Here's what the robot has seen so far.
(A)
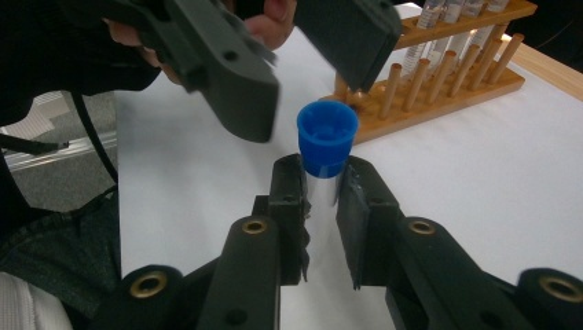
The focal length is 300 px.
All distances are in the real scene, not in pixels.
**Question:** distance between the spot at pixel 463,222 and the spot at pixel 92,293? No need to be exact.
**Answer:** The distance from the spot at pixel 463,222 to the spot at pixel 92,293 is 32 cm.

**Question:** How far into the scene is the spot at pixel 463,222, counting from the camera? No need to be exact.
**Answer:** In camera coordinates, the spot at pixel 463,222 has a depth of 24 cm.

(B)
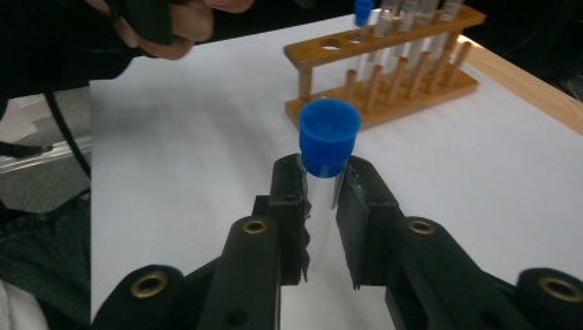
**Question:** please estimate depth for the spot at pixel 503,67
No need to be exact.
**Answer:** The depth of the spot at pixel 503,67 is 46 cm.

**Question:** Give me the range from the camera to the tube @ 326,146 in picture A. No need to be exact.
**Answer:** The camera is separated from the tube @ 326,146 in picture A by 7 cm.

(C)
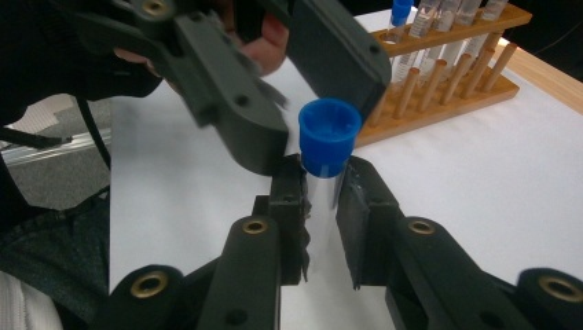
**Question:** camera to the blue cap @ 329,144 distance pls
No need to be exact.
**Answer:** The blue cap @ 329,144 is at a depth of 7 cm.

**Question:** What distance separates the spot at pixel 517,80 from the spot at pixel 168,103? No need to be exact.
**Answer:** The distance separating the spot at pixel 517,80 and the spot at pixel 168,103 is roughly 44 cm.

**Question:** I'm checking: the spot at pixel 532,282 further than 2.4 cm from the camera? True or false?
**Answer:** true

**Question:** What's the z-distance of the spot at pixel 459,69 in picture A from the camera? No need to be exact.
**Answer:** The camera is separated from the spot at pixel 459,69 in picture A by 30 cm.

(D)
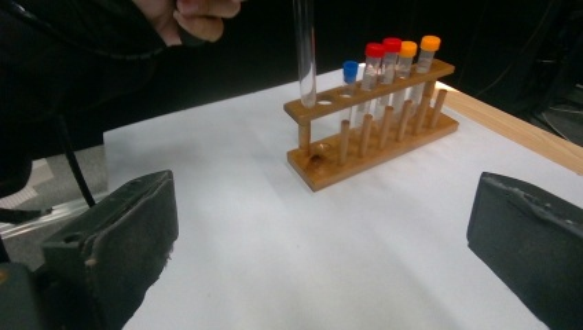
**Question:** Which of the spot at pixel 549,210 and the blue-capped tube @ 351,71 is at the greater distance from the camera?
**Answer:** Depth comparison of the spot at pixel 549,210 and the blue-capped tube @ 351,71: the farther is the blue-capped tube @ 351,71.

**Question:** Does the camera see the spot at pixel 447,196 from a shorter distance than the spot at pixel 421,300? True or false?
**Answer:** false

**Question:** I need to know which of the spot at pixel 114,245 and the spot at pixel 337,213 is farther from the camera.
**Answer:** Of the two, the spot at pixel 114,245 and the spot at pixel 337,213, the farther is the spot at pixel 337,213.

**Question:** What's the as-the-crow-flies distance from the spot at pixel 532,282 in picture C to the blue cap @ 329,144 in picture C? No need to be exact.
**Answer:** The direct distance between the spot at pixel 532,282 in picture C and the blue cap @ 329,144 in picture C works out to 5 cm.

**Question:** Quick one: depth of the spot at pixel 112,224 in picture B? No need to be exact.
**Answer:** The spot at pixel 112,224 in picture B has a depth from the camera of 26 cm.

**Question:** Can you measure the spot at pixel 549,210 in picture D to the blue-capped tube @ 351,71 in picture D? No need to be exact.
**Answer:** The segment joining the spot at pixel 549,210 in picture D and the blue-capped tube @ 351,71 in picture D has a length of 28 cm.

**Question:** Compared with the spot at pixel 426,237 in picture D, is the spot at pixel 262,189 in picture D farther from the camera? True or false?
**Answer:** true

